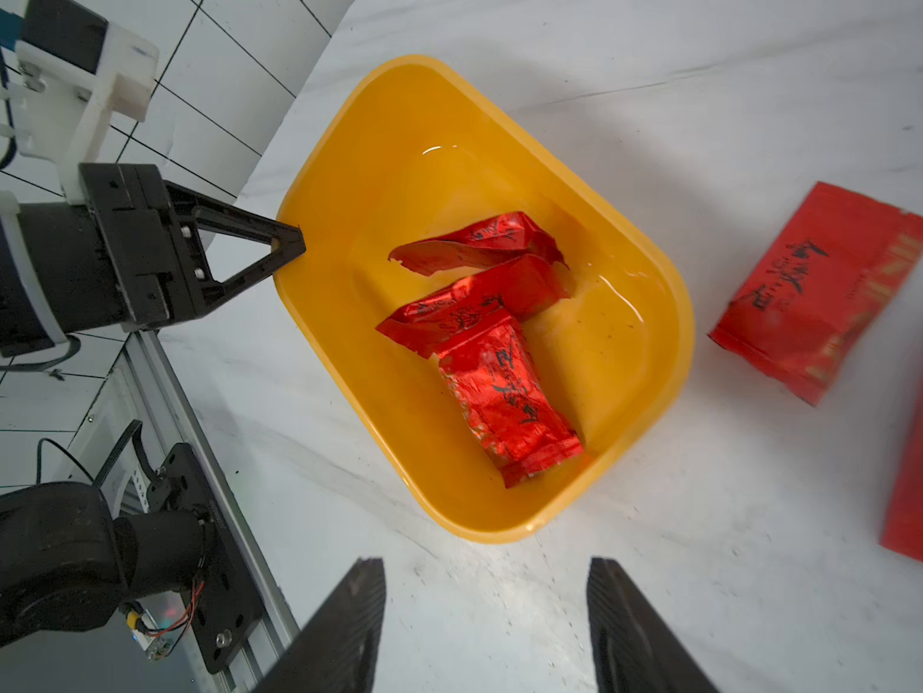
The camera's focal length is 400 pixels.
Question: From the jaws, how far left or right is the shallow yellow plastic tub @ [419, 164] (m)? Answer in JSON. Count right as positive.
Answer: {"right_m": -0.055}

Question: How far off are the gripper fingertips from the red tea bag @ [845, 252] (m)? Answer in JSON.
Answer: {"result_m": 0.226}

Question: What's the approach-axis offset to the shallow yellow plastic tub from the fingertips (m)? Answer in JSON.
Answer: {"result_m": 0.265}

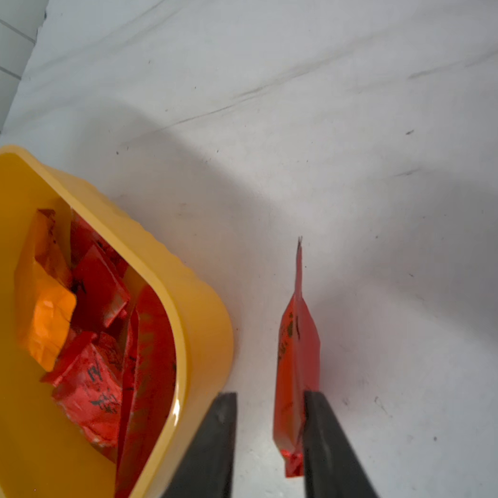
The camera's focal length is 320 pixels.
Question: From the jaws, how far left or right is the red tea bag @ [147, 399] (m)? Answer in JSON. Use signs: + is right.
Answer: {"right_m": -0.074}

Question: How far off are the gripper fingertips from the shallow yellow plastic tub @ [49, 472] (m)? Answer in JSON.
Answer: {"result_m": 0.204}

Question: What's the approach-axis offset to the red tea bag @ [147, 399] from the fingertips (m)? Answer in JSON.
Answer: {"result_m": 0.061}

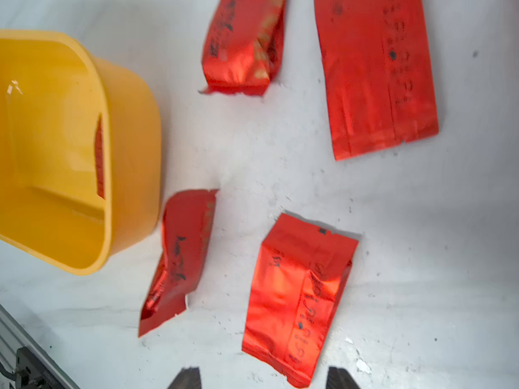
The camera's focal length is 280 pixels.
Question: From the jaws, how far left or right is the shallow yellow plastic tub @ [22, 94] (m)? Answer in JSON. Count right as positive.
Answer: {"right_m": -0.266}

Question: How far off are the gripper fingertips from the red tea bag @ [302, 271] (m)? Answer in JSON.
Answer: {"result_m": 0.081}

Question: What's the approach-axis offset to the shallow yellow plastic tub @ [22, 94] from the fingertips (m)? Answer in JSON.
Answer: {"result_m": 0.268}

